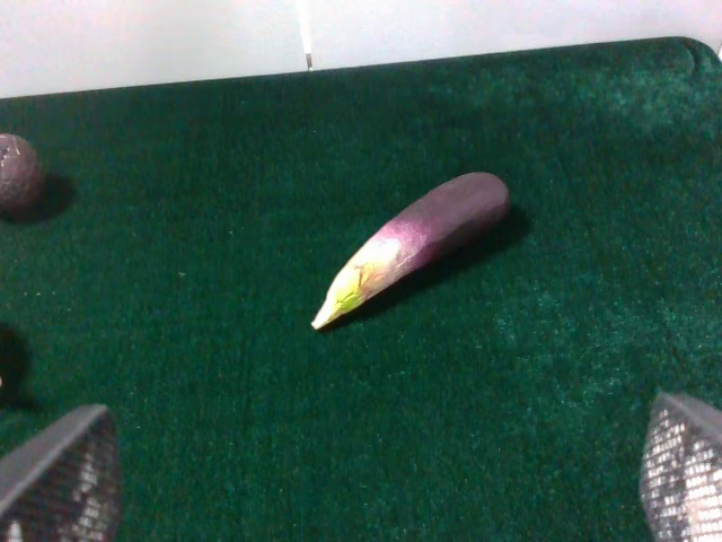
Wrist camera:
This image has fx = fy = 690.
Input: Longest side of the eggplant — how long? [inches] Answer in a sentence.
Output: The longest side of the eggplant is approximately 5.9 in.
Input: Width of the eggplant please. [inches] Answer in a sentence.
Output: Edge to edge, the eggplant spans 1.5 in.
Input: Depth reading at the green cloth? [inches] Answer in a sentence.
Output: The image puts the green cloth at a depth of 17.2 in.
